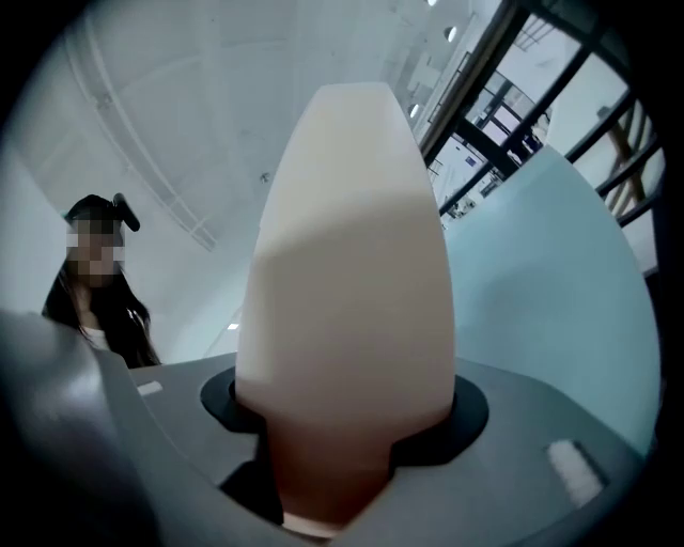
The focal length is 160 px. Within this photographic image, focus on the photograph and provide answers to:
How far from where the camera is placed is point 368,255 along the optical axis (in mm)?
61

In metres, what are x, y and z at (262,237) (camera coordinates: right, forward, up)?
(-0.034, 0.064, 0.013)

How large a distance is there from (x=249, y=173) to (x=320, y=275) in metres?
3.077

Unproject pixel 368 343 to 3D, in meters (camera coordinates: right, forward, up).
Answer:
(0.009, 0.054, -0.027)

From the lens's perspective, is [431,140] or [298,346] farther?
[431,140]

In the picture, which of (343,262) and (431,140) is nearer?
(343,262)

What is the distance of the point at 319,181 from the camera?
7.0cm

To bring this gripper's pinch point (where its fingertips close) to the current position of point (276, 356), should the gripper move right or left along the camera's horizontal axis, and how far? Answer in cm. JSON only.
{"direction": "left", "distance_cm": 1.8}

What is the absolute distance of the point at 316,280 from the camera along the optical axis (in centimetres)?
6.0

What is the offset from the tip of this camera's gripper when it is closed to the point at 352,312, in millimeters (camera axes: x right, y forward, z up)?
(10, -49, 37)

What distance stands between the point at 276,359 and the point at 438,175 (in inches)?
264.94

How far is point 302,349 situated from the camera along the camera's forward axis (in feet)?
0.177

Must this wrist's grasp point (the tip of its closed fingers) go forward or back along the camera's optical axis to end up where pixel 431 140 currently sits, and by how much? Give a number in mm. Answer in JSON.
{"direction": "forward", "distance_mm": 312}

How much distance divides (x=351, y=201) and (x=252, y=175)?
10.154 feet

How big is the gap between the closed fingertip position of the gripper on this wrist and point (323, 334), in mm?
58

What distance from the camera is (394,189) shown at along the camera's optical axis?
0.221 ft

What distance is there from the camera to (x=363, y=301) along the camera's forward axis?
0.189 feet

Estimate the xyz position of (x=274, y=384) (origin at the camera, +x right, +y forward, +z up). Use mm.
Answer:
(-27, 52, -45)

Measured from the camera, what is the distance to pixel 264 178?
2353 mm

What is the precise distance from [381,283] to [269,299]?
0.140 feet

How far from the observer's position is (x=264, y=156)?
7.382 ft

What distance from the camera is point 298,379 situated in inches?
2.04

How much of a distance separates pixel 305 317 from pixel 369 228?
0.140ft

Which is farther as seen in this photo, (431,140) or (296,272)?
(431,140)
